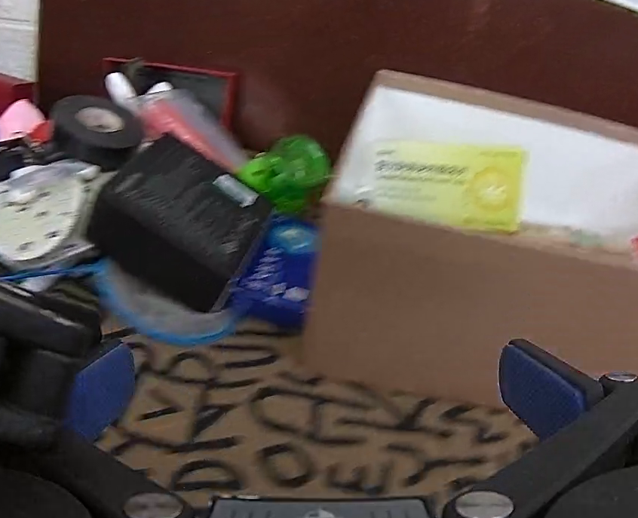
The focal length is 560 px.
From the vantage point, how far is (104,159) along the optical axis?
1.285ft

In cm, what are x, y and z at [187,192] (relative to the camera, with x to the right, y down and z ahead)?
(-8.7, -4.3, 36.4)

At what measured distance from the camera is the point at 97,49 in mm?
523

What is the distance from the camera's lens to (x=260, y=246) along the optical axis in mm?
400

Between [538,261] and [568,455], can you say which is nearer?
[568,455]

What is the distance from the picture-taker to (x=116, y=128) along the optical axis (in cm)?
40.8

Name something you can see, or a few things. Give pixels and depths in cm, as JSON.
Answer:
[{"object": "black box", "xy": [183, 221], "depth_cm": 34.3}, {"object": "black tape roll", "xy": [98, 130], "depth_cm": 39.6}, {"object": "brown cardboard box", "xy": [492, 301], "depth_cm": 27.8}, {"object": "yellow medicine carton", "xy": [448, 183], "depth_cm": 42.4}]

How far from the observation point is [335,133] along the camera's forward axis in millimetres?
528

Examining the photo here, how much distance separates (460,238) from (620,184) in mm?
325

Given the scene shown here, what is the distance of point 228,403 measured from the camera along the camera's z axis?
296 millimetres

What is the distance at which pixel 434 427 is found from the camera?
30.6 cm

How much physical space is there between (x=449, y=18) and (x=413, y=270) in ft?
0.958

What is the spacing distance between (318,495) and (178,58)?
16.83 inches

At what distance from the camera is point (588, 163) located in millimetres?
486

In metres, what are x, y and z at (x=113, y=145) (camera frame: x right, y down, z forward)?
(-0.152, -0.082, 0.391)

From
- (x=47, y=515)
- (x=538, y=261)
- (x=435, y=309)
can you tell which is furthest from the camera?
(x=435, y=309)

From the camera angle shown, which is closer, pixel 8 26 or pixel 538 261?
pixel 538 261

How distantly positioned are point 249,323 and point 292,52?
269 millimetres
